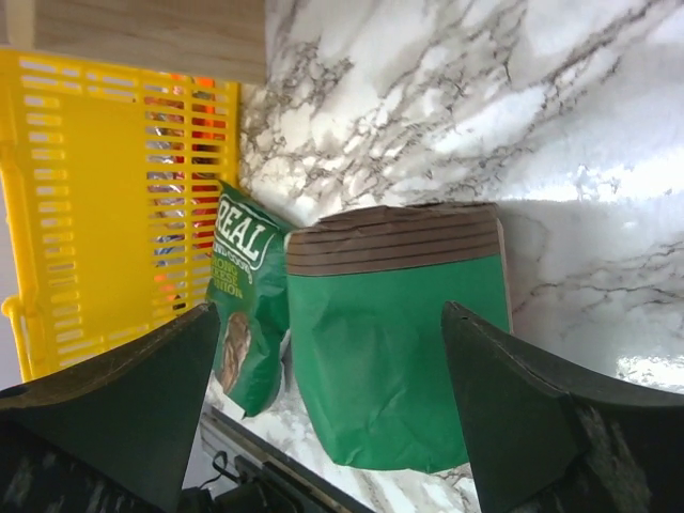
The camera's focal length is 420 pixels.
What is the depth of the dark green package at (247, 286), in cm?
44.5
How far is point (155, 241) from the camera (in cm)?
48.0
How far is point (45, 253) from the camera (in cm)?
40.4
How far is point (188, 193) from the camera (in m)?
0.485
